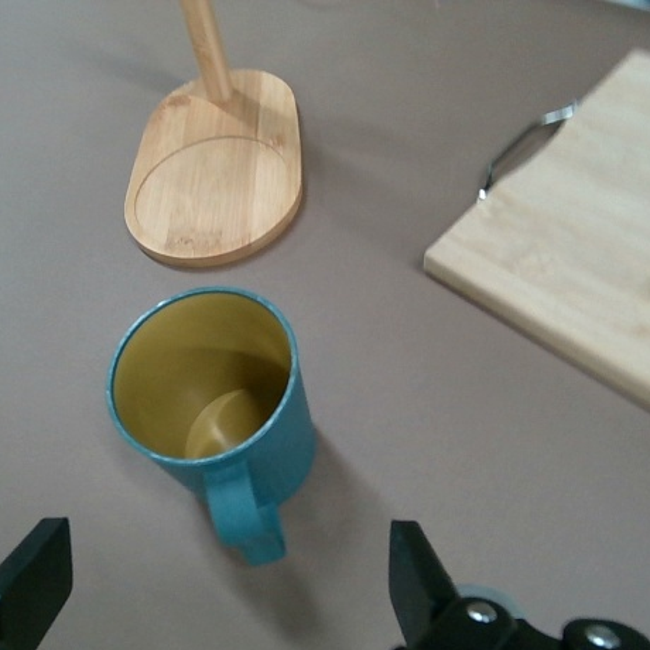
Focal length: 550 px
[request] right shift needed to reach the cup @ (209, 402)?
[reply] No.
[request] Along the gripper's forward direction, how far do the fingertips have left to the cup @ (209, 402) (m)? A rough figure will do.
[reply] About 0.16 m.
